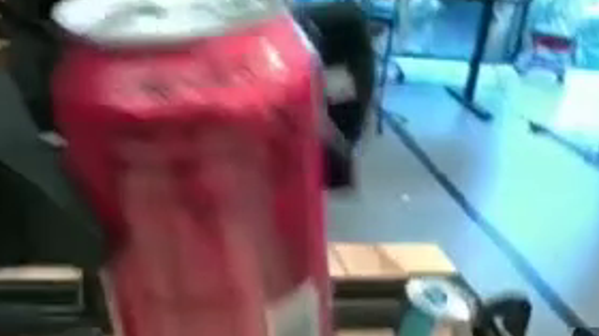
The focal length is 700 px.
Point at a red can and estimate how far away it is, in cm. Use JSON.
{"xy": [187, 82], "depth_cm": 14.5}
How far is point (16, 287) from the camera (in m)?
0.683
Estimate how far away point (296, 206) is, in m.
0.167
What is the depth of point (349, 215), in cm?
295.7
